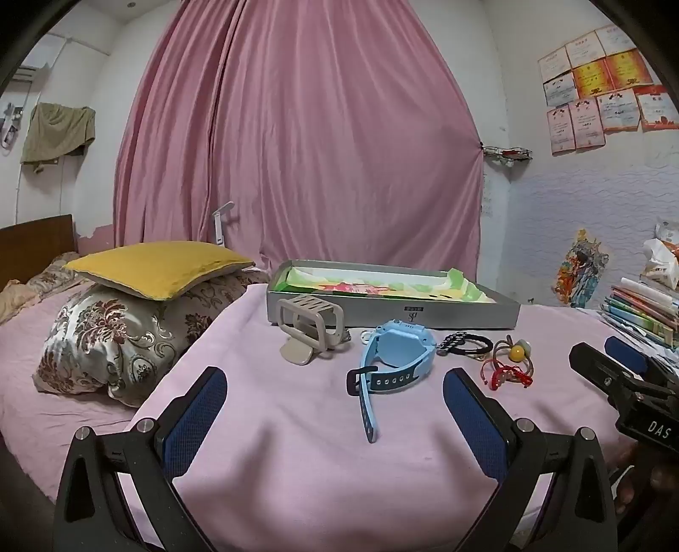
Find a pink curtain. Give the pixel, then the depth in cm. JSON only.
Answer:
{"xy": [306, 136], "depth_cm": 123.9}

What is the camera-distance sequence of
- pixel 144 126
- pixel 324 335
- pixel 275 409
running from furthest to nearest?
1. pixel 144 126
2. pixel 324 335
3. pixel 275 409

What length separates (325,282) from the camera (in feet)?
1.562

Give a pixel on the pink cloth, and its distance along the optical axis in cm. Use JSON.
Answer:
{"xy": [296, 424], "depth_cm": 15.0}

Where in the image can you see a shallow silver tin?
(392, 314)

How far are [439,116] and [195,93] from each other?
147.8 cm

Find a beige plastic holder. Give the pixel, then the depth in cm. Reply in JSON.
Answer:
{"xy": [309, 328], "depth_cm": 22.4}

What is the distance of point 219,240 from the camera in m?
1.356

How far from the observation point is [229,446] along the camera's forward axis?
12.4 centimetres

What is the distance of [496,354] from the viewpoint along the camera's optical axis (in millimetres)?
249

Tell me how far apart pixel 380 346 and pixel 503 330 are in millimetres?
223

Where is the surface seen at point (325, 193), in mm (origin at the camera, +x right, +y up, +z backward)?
(-51, 552, -1346)

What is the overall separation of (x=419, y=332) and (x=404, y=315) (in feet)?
0.288

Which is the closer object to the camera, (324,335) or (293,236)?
(324,335)

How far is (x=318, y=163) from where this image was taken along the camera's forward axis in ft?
4.236

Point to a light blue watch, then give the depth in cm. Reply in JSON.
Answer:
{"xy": [397, 354], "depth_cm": 21.4}

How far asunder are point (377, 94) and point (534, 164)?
98.8 centimetres

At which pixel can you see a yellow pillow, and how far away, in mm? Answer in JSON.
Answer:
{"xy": [159, 267], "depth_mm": 490}

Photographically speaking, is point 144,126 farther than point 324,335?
Yes

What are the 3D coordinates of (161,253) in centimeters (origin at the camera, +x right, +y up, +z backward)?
(-44.8, 10.9, -56.3)

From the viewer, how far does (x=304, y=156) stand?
128.0 cm

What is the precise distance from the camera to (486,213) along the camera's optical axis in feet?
4.501

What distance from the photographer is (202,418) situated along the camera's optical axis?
0.272 ft
